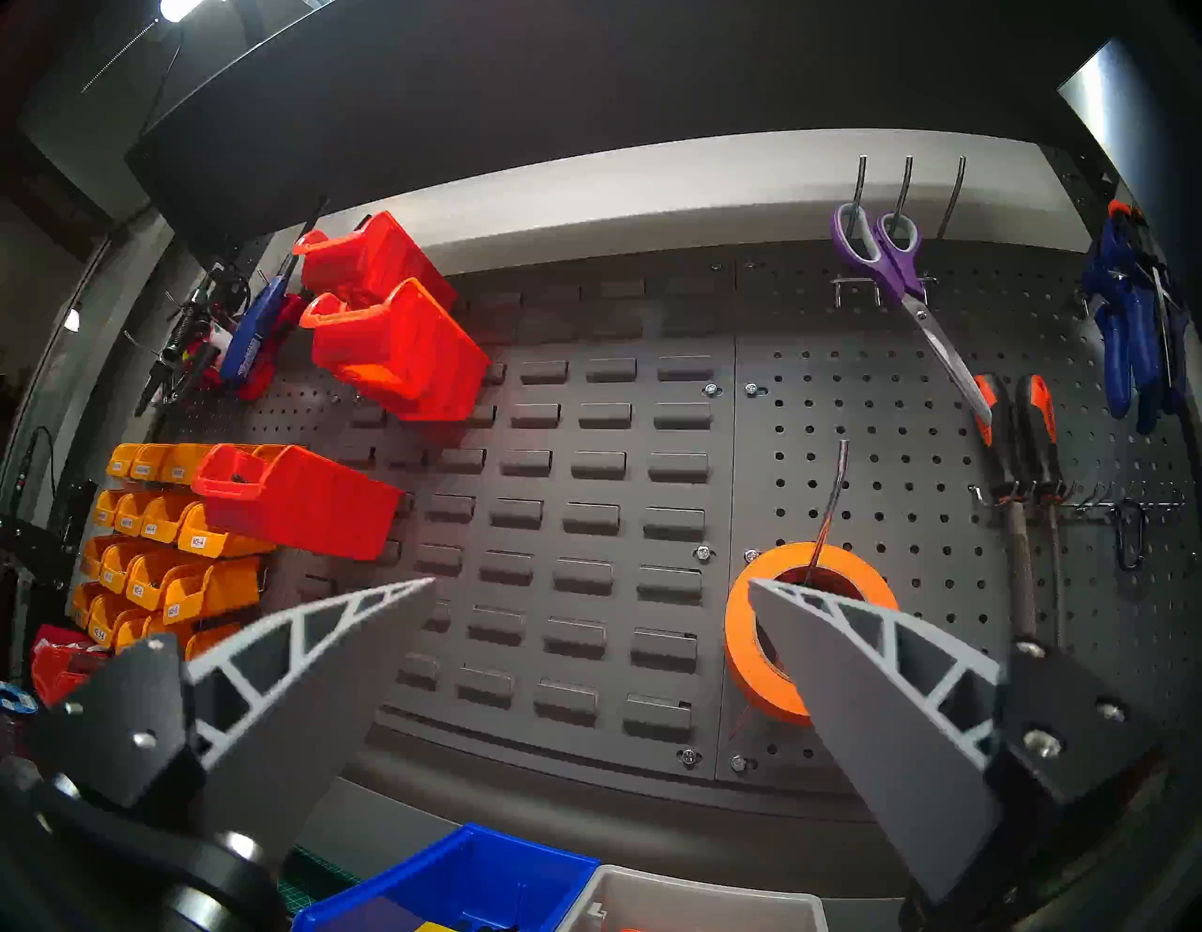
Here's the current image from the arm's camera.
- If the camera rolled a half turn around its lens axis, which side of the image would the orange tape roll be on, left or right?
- left
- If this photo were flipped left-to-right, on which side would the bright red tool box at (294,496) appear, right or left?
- right
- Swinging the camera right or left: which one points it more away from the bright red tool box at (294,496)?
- right
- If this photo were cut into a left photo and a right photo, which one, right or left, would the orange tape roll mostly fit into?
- right
